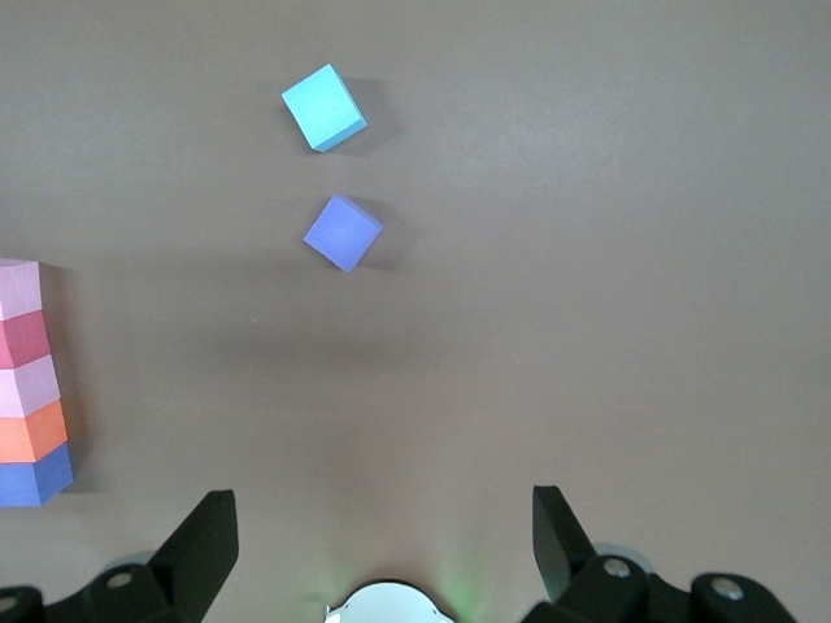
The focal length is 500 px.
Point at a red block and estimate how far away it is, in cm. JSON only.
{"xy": [24, 343], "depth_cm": 60.1}
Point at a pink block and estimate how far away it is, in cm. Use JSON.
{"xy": [27, 386], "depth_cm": 60.9}
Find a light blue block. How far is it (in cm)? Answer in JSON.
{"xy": [321, 104], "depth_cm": 50.6}
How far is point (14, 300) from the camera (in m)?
0.587
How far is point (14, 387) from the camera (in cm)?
59.3
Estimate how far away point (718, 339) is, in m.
0.606
